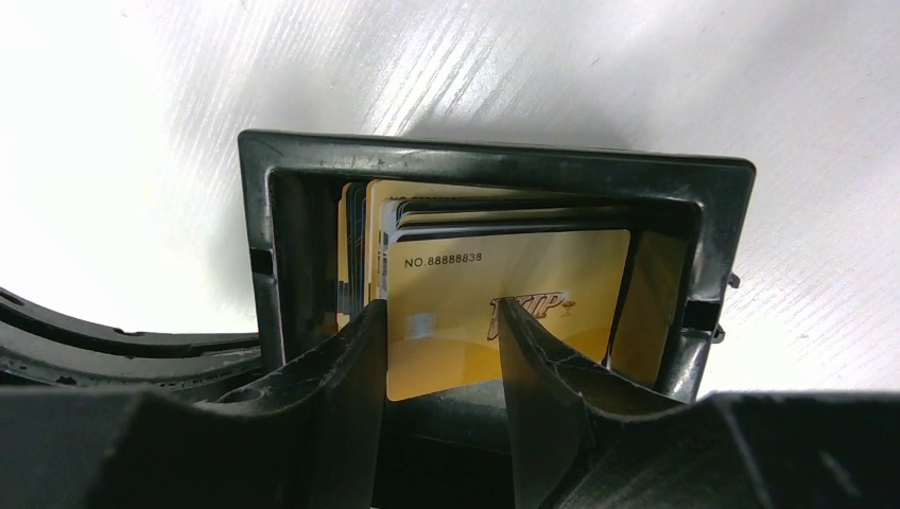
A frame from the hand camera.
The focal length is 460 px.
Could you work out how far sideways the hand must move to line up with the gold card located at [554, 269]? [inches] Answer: 1.4 inches to the right
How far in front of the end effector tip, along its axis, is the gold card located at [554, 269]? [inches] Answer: roughly 0.3 inches
